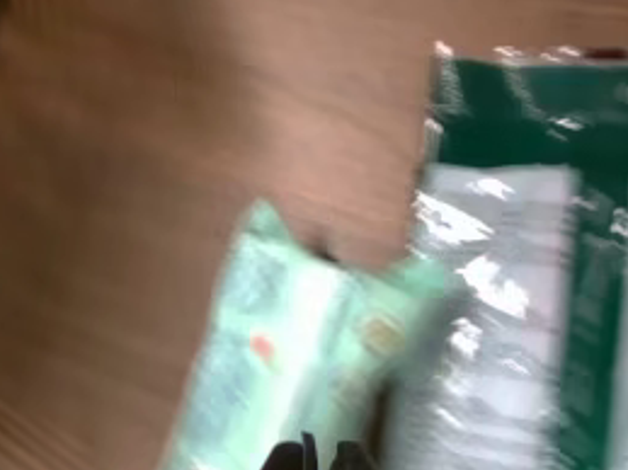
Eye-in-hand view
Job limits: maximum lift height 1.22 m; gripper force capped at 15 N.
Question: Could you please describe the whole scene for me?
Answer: A blurry close-up shows a brown, wood-like surface with two packets on it. One is a pale mint-green packet with a small reddish spot, and the other is a shiny dark green packet with a large whitish panel. Dark gripper tips show at the bottom edge.

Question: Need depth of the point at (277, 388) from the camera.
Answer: Depth: 25.0 cm.

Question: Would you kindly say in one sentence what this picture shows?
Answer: It shows a light green packet and a glossy dark green and white packet on a brown, wood-like surface, seen from just above a gripper.

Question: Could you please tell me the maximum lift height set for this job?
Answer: 1.22 m.

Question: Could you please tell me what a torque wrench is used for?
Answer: It is used to tighten a bolt or nut to a specific torque.

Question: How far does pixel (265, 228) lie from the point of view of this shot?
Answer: The camera is 28.2 cm from pixel (265, 228).

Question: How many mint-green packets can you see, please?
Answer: Just one.

